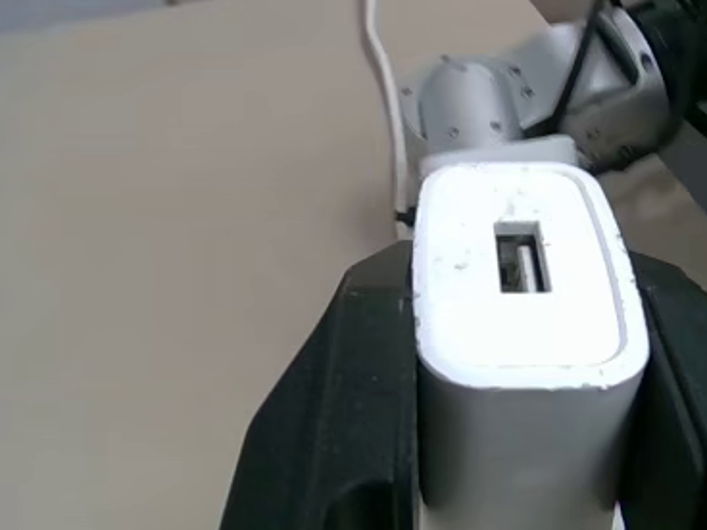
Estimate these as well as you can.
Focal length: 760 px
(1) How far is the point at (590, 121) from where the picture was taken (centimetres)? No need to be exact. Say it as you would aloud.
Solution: Thirty-two centimetres
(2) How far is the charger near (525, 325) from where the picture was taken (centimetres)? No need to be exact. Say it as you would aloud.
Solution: Seven centimetres
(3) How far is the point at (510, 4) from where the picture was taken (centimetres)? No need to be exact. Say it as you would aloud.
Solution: Fifty-nine centimetres
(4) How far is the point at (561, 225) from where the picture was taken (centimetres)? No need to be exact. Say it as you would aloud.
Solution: Eight centimetres
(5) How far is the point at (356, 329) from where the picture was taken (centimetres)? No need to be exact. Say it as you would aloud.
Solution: Eight centimetres
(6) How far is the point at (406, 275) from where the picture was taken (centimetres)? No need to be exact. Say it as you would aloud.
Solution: Eight centimetres
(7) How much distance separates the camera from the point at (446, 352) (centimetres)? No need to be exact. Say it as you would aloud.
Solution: Seven centimetres
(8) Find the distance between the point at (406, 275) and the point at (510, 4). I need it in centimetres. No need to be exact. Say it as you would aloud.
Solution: Fifty-six centimetres
